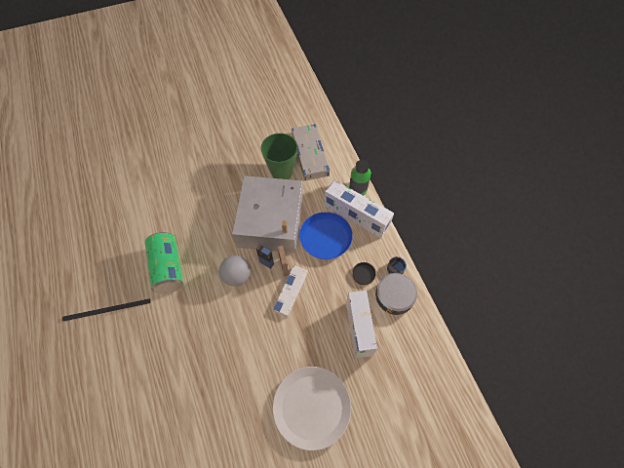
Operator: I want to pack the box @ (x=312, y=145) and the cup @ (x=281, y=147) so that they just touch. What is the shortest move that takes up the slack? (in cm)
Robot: 1.9 centimeters
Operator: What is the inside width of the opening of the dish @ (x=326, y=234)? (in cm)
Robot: 11.9 centimeters
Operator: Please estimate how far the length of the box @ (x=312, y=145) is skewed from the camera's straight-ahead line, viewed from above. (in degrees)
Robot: 13 degrees
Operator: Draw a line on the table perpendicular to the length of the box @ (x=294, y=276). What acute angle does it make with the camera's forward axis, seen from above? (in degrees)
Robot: 67 degrees
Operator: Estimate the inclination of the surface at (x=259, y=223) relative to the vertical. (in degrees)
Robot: 90 degrees
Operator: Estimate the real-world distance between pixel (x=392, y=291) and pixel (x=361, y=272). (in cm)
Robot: 8.7 centimeters
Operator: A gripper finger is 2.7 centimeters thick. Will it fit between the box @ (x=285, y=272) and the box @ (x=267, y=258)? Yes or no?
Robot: no
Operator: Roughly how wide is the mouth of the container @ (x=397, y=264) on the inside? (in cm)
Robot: 3.5 centimeters
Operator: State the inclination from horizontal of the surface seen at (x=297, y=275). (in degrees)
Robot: 1 degree
